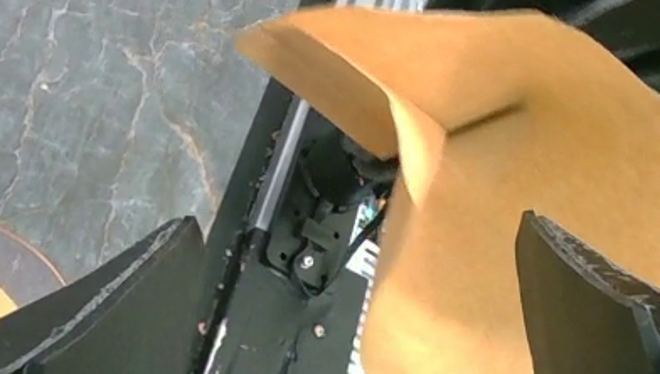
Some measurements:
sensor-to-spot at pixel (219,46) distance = 0.62m
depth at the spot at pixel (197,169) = 0.57m
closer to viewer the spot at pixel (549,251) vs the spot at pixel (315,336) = the spot at pixel (549,251)
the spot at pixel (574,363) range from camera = 0.11m
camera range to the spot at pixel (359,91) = 0.18m
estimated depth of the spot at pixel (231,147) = 0.59m
